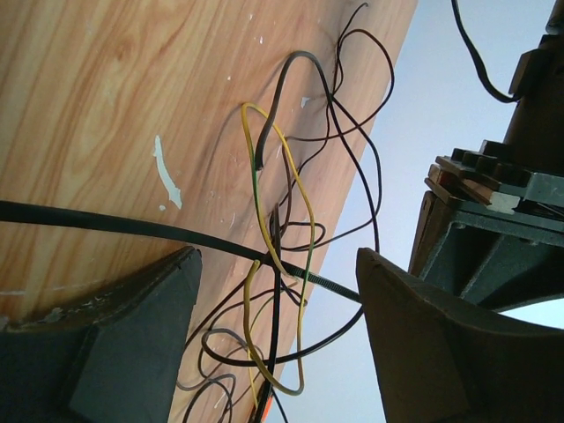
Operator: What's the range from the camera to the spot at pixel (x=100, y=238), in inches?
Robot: ~3.8 inches.
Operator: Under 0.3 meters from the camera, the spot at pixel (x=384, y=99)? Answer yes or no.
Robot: No.
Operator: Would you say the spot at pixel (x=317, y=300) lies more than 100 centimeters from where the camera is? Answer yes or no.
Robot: No.
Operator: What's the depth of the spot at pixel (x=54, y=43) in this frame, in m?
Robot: ~0.067 meters.
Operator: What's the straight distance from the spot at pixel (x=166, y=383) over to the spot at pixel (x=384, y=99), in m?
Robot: ~0.699 meters.
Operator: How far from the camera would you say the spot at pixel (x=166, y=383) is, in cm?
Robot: ~10.7 centimeters.
